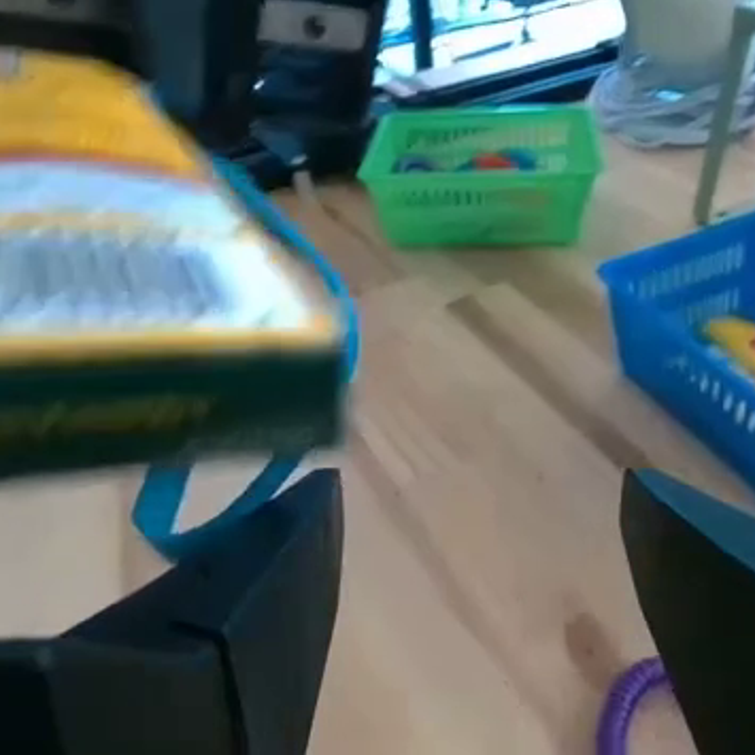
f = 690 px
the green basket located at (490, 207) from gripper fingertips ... 36 centimeters
